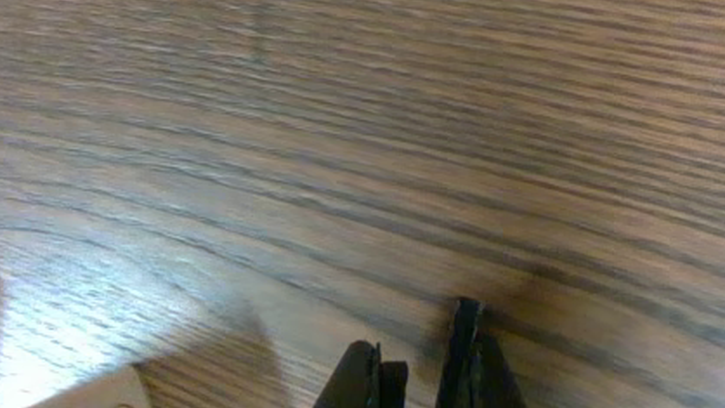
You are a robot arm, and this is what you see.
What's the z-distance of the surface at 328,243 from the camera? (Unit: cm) 10.9
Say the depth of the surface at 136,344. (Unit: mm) 128
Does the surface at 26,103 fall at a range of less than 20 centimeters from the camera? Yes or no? yes
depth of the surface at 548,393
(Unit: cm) 9.7
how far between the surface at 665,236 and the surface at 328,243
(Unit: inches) 2.3
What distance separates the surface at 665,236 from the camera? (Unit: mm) 88
